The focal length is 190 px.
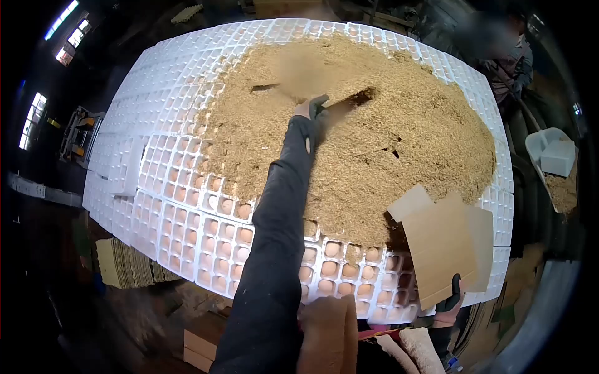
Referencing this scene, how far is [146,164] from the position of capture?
1.974 feet

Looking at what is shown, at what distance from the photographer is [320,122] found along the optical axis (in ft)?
1.400

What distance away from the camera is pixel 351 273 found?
49.2cm

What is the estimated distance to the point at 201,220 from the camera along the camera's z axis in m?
0.533

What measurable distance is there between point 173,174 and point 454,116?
100.9 cm

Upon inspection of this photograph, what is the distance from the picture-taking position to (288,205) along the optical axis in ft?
1.034

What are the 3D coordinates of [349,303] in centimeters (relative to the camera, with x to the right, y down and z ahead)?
(6.8, 17.0, 22.1)

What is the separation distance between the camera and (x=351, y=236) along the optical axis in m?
0.492

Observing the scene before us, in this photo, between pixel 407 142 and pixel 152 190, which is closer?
pixel 407 142

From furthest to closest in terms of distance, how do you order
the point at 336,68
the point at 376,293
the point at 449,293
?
the point at 336,68 > the point at 376,293 > the point at 449,293

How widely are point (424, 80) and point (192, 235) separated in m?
0.952

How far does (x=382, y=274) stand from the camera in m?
0.467

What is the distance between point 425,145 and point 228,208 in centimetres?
58.3

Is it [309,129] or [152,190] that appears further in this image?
[152,190]

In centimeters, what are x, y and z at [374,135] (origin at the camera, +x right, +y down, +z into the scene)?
(19.7, -12.3, 47.1)

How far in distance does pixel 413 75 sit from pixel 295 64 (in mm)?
409

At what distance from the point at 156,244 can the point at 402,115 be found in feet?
3.006

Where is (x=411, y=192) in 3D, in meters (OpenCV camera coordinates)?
(0.272, 0.029, 0.416)

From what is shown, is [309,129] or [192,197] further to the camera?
[192,197]

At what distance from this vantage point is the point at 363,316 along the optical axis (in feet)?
1.487

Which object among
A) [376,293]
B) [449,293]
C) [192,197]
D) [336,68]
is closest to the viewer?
[449,293]

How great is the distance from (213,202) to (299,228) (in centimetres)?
38.2

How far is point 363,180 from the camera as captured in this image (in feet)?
1.576
